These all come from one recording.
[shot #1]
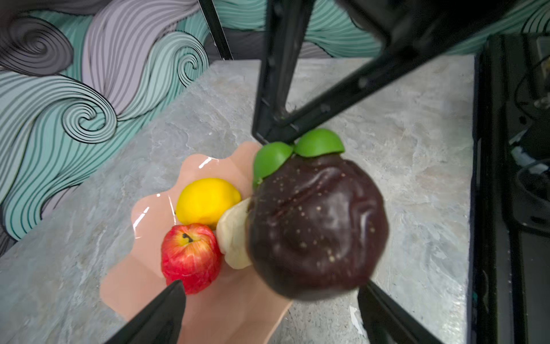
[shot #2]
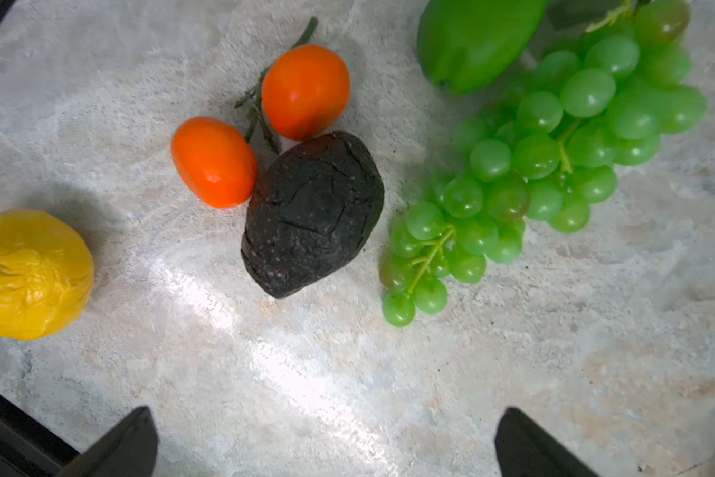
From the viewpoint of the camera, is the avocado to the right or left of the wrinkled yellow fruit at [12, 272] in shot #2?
Right.

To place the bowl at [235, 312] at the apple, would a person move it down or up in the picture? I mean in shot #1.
Up.

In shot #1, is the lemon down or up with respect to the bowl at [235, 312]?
Up.

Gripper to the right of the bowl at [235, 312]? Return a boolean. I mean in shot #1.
True

